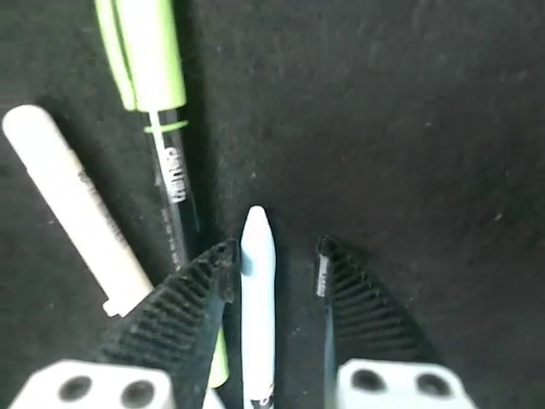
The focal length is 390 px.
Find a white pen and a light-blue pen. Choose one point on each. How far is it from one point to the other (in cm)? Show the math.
White pen: at (72, 205), depth ~ 11.5 cm
Light-blue pen: at (256, 299), depth ~ 12.9 cm
Gap in the image plane ~ 6.2 cm
Depth gap = 12.9 - 11.5 = 1.4 cm
Distance = sqrt(gap in the image plane**2 + depth gap**2) = sqrt(6.2**2 + 1.4**2) = 6.4 cm
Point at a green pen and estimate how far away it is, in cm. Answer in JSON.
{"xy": [148, 60], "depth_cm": 9.5}
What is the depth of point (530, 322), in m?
0.133
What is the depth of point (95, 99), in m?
0.109
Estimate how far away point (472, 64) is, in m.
0.098
